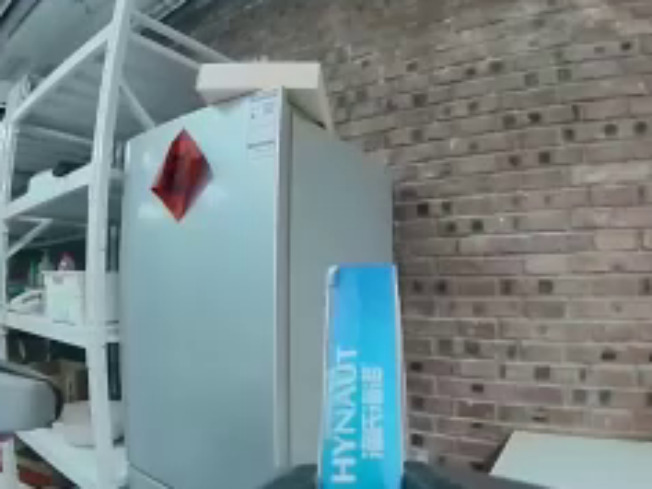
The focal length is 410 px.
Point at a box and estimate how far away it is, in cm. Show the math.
Pixel: (357, 426)
Opposite edges: (321, 437), (401, 437)
Span in pixels = 401 - 321 = 80 px
Physical span ≈ 2.2 cm
Distance from the camera = focal length · physical span / span in pixels = 410 · 2.2 / 80 = 11.3 cm
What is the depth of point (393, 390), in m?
0.114
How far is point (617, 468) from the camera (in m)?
0.790
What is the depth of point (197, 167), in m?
0.799
